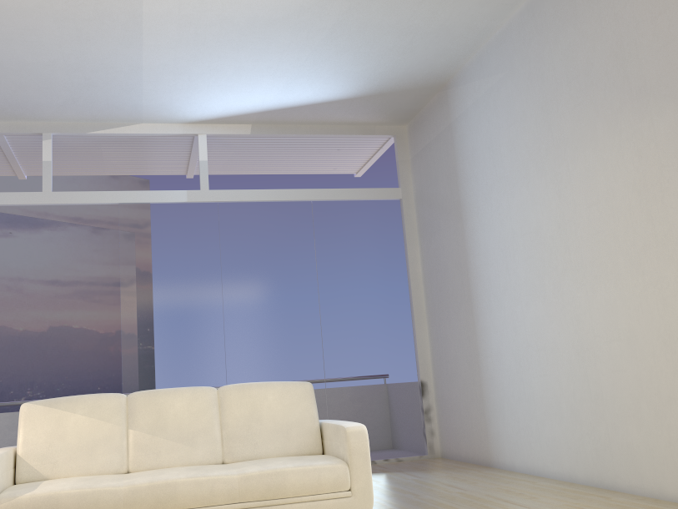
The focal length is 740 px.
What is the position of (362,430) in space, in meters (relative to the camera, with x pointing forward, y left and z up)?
(4.34, -0.13, -1.03)

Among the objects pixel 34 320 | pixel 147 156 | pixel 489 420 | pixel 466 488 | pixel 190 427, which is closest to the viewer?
pixel 190 427

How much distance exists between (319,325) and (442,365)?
131 cm

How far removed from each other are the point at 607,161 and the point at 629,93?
46cm

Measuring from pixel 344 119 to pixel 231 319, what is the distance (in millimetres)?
2442

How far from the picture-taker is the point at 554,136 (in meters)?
5.39

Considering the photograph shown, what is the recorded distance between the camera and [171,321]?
7262 mm

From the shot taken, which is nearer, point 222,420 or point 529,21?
point 222,420

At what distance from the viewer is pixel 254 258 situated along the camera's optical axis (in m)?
7.60

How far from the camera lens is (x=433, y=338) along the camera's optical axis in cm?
774

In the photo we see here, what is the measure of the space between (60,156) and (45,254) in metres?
5.08

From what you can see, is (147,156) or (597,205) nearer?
(597,205)

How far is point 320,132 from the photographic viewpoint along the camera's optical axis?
26.3ft

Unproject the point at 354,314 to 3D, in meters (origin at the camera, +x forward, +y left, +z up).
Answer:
(7.75, -0.16, -0.63)

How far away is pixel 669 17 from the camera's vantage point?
4.21 meters

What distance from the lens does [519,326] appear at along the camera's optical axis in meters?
5.99

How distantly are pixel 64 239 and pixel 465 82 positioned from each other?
28.7ft

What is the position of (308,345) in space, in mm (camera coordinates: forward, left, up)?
(7566, 316, -922)

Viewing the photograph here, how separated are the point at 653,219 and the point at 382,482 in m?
3.04

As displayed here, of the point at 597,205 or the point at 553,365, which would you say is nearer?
the point at 597,205

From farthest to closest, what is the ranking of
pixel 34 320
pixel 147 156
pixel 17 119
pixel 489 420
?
pixel 34 320, pixel 147 156, pixel 17 119, pixel 489 420

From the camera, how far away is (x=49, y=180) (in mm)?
7190

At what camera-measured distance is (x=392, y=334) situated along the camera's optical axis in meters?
7.82
